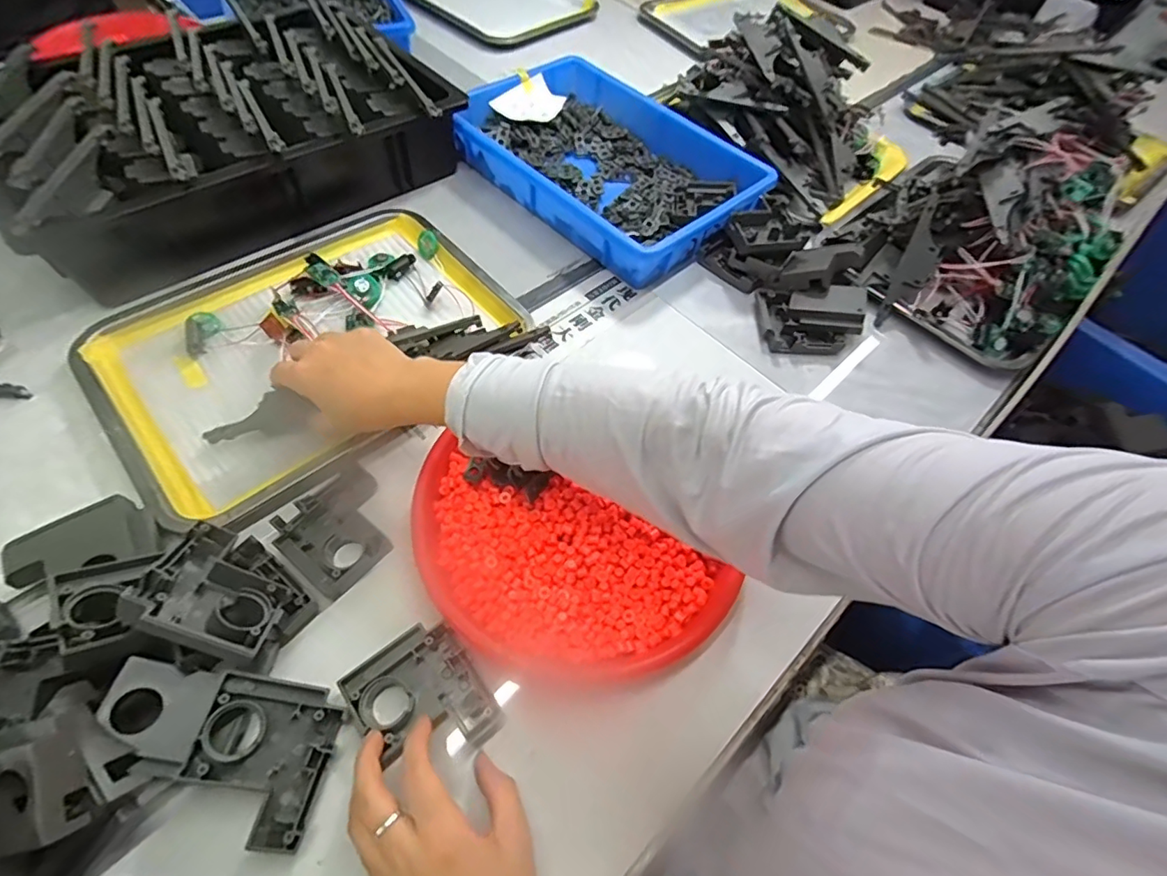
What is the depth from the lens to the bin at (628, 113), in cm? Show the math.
Edges: (474, 88), (698, 250)
Real size parallel to the image plane ≈ 34.7 cm
Size in the image = √((698 - 474)² + (250 - 88)²) = 276 px
Focal length ≈ 530 px
Distance from the camera = focal length · real size / size in the image = 530 · 34.7 / 276 = 66.6 cm
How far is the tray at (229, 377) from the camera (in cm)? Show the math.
Edges: (115, 453), (472, 260)
Real size parallel to the image plane ≈ 37.6 cm
Size in the image = √((472 - 115)² + (453 - 260)²) = 406 px
Distance from the camera = focal length · real size / size in the image = 530 · 37.6 / 406 = 49.1 cm
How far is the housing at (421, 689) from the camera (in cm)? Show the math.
Edges: (407, 630), (477, 748)
Real size parallel to the image plane ≈ 9.1 cm
Size in the image = √((477 - 407)² + (748 - 630)²) = 137 px
Distance from the camera = focal length · real size / size in the image = 530 · 9.1 / 137 = 35.2 cm
